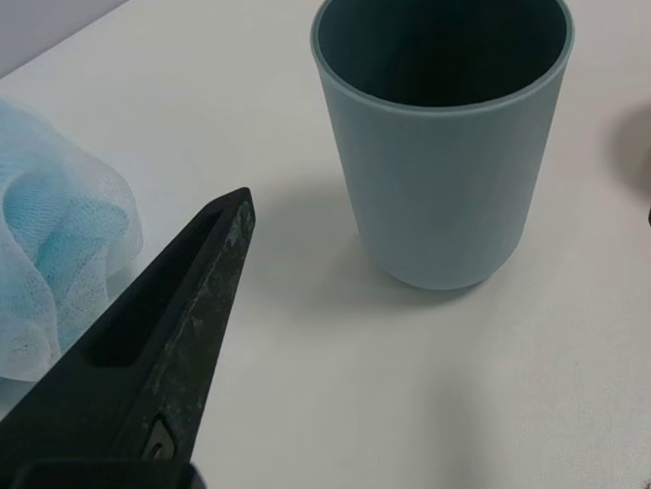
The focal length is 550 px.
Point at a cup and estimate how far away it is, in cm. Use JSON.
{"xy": [445, 130], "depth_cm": 13.0}
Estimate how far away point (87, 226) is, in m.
0.184
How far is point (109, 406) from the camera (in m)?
0.068
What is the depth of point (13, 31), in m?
0.298
